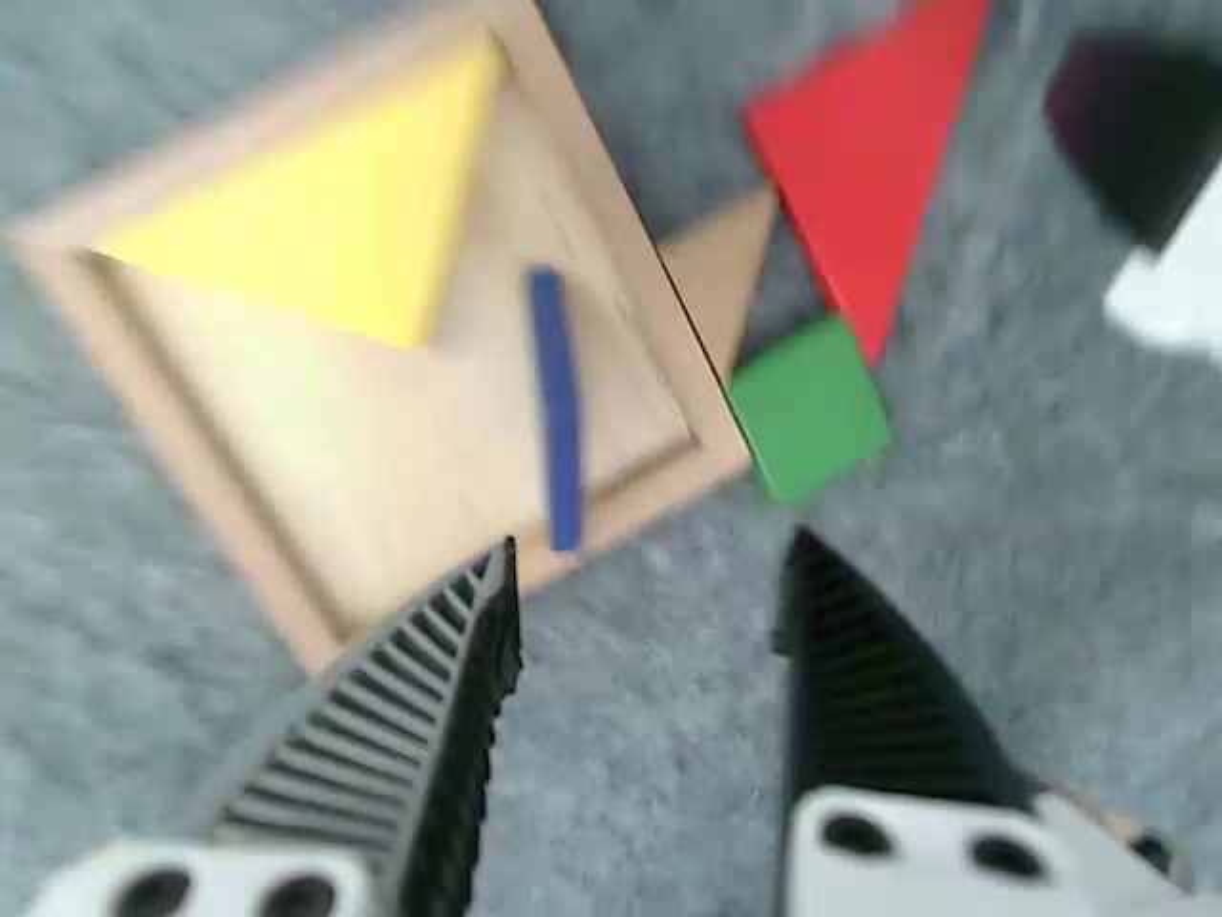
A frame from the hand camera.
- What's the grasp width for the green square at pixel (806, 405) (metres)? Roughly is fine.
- 0.03 metres.
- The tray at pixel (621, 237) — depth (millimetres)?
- 208 millimetres.
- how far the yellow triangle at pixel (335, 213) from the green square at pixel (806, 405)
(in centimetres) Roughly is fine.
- 12 centimetres.
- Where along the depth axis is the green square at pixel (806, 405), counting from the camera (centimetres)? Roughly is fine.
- 22 centimetres.
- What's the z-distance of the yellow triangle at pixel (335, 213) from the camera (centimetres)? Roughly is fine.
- 19 centimetres.
